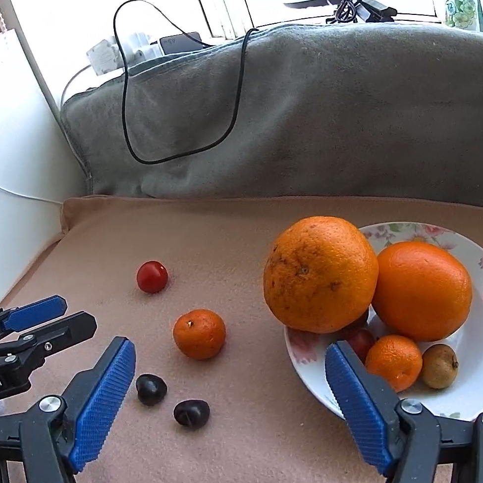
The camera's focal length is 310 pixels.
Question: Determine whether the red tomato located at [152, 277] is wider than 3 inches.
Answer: No.

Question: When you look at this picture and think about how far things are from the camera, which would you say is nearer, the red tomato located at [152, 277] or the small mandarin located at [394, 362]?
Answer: The small mandarin is closer to the camera.

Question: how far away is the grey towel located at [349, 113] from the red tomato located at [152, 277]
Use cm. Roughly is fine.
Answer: Straight line: 24 centimeters.

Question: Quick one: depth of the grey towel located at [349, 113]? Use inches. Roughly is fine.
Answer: That's 9 inches.

